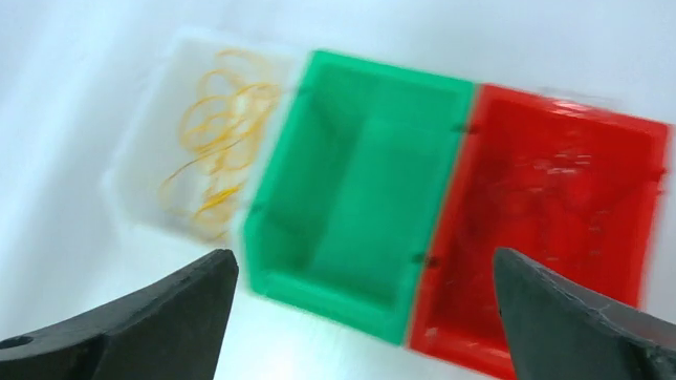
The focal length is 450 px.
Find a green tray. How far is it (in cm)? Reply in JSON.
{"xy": [347, 201], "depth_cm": 37.3}
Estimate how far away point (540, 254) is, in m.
0.335
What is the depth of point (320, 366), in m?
0.343
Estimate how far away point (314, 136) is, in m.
0.340
